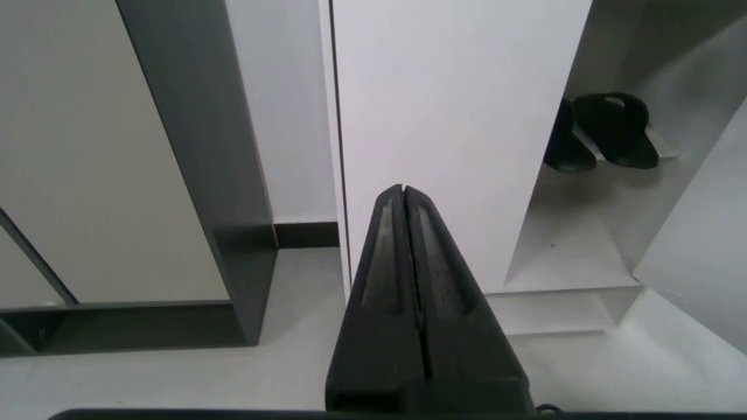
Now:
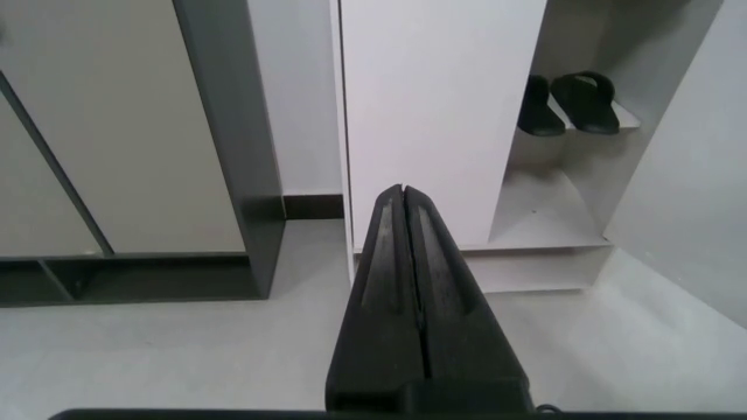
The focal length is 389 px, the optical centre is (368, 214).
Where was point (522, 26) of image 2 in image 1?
[554, 49]
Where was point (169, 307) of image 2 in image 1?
[146, 356]
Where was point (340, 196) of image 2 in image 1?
[335, 222]
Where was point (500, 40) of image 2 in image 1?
[527, 66]
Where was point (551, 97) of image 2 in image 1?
[575, 122]
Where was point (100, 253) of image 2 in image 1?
[63, 304]
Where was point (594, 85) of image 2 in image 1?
[622, 107]
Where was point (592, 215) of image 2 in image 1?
[617, 249]
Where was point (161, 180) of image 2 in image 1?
[127, 225]
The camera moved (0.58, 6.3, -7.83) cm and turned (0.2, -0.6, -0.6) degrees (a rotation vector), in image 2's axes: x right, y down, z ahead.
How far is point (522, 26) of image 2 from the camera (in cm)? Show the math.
In image 1: (554, 49)
Lens distortion: small
Without the rotation = (554, 49) rotated by (-0.2, 0.6, 0.6) degrees = (560, 52)
Parallax in x = 560 - 522 = 38 px
Pixels from centre = 560 - 368 = 192 px
Depth = (focal length * move right - pixels from centre * move ahead) / parallax = (389 * 0.58 - 192 * (-7.83)) / 38 = (225.62 - (-1503.36)) / 38 = 1728.98 / 38 = 45.5 cm
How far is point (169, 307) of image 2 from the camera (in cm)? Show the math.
In image 1: (146, 356)
Lens distortion: small
Without the rotation = (146, 356) rotated by (-0.2, 0.6, 0.6) degrees = (150, 354)
Parallax in y = 354 - 307 = 47 px
Pixels from centre = 354 - 214 = 140 px
Depth = (focal length * move down - pixels from centre * move ahead) / parallax = (389 * 6.3 - 140 * (-7.83)) / 47 = (2450.7 - (-1096.2)) / 47 = 3546.9 / 47 = 75.5 cm
